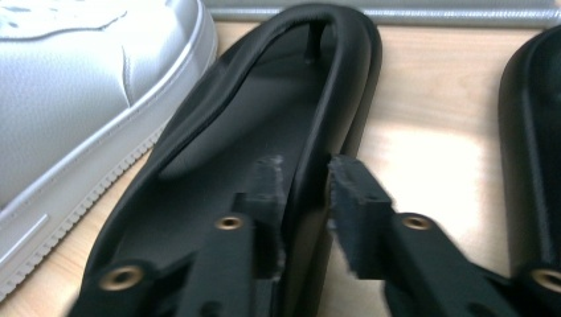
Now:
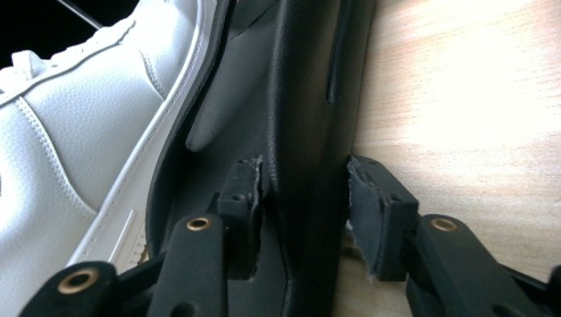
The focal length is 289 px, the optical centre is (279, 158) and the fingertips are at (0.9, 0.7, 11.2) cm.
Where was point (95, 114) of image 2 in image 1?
[47, 99]
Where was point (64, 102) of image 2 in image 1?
[12, 74]
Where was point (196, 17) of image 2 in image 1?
[191, 35]
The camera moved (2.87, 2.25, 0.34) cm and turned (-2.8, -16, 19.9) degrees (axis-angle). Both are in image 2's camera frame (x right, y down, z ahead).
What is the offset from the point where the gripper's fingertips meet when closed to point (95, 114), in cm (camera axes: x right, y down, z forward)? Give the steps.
Match in image 1: (47, 99)
Lens distortion: small
Corrected for the turn = (47, 99) rotated by (2.8, 16, -19.9) degrees = (149, 152)
Shift in x = 149 − 95 = 54 px
Pixels from centre = 149 − 279 = -130 px
Depth = (focal length × move right − pixels from centre × move ahead) / shift = (289 × 2.87 − (-130) × 0.34) / 54 = (829.43 − (-44.2)) / 54 = 873.63 / 54 = 16.2 cm
Right of the camera = (x − centre x) × depth / focal length = (95 − 279) × 16.2 / 289 = -10.3 cm
Down from the camera = (y − centre y) × depth / focal length = (114 − 158) × 16.2 / 289 = -2.5 cm
From the fingertips = (right, down, depth) − fingertips = (-10.3, -2.5, 16.2) − (0.9, 0.7, 11.2) = (-11.2, -3.2, 5.0) cm
Between the fingers? no
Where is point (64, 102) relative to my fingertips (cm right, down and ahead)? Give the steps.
Match in image 1: (12, 74)
Lens distortion: small
Corrected for the turn = (12, 74) rotated by (2.8, 16, -19.9) degrees = (120, 143)
Shift in x = 120 − 64 = 56 px
Pixels from centre = 120 − 279 = -159 px
Depth = (focal length × move right − pixels from centre × move ahead) / shift = (289 × 2.87 − (-159) × 0.34) / 56 = (829.43 − (-54.06)) / 56 = 883.49 / 56 = 15.8 cm
Right of the camera ≈ -12.0 cm
Down from the camera ≈ -3.1 cm
From the fingertips = (right, down, depth) − fingertips = (-12.0, -3.1, 15.8) − (0.9, 0.7, 11.2) = (-12.9, -3.8, 4.6) cm
Between the fingers? no
